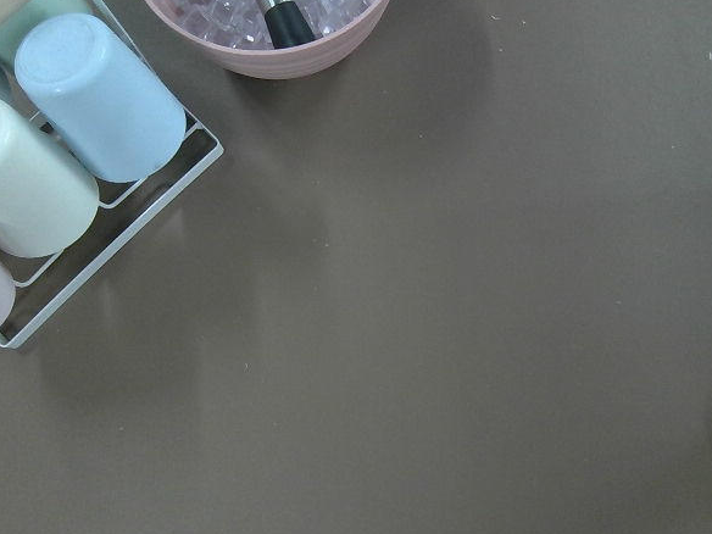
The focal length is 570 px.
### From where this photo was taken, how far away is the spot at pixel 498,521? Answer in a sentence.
The camera is 402 millimetres from the spot at pixel 498,521.

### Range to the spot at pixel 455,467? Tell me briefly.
411 millimetres or so.

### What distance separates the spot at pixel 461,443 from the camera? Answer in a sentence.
The spot at pixel 461,443 sits about 414 millimetres away.

